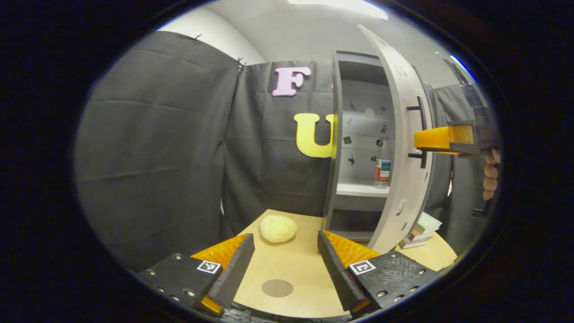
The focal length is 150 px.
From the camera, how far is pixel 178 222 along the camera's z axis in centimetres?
68.4

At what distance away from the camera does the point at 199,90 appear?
77.6cm

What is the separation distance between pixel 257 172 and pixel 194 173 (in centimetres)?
44.7

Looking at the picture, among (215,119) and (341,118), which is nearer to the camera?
(341,118)

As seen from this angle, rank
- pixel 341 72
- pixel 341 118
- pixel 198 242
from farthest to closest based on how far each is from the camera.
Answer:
pixel 198 242 → pixel 341 72 → pixel 341 118

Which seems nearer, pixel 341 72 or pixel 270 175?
pixel 341 72

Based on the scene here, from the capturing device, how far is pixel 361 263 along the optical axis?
69 millimetres

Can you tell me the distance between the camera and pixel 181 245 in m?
0.659

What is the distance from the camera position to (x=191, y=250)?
2.342 ft

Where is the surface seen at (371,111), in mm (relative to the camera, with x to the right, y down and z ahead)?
(476, -332, 648)

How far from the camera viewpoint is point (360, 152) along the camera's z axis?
0.694 meters

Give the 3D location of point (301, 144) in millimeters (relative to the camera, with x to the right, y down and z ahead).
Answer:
(105, -150, 929)

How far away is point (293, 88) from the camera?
928mm

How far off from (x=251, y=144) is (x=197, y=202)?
0.616 m

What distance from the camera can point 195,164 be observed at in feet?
2.705

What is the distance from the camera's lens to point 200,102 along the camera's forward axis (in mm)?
800

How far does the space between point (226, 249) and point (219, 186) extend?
1007mm

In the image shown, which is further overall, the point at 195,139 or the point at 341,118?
the point at 195,139

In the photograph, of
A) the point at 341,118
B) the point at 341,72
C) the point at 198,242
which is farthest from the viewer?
the point at 198,242

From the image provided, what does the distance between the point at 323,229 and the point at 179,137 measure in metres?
0.975

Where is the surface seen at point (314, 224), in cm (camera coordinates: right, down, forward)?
(18.1, 43.3, 82.5)

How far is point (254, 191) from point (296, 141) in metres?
0.512

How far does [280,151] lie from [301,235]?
613 millimetres
